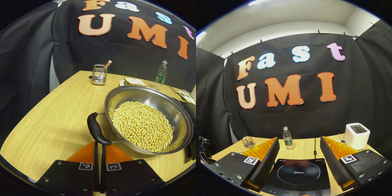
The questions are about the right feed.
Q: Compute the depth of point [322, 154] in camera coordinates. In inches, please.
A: about 16.1 inches
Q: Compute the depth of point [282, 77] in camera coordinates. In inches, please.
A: about 30.9 inches
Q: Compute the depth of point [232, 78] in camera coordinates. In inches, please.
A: about 35.3 inches
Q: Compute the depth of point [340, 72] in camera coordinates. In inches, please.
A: about 27.2 inches
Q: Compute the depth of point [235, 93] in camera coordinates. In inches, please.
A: about 34.8 inches
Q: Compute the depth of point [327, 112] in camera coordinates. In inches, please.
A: about 27.7 inches
